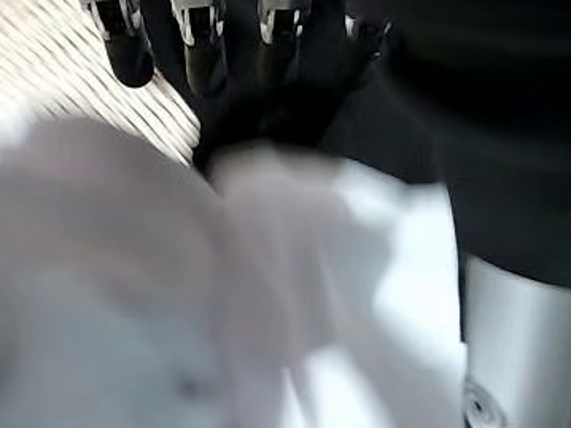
### Say whether the point at (468, 299) is located less than 50 mm from the camera that shot this. (Y/N)
N.

### Range to the point at (474, 400)? I need it in mm.
91

### depth of the point at (501, 408)
I need it in mm.
87

### The point at (27, 27) is how far from the camera? I need it in mm.
249

### Please tell me the depth of the point at (29, 10) as seen from the camera. I need it in mm.
251

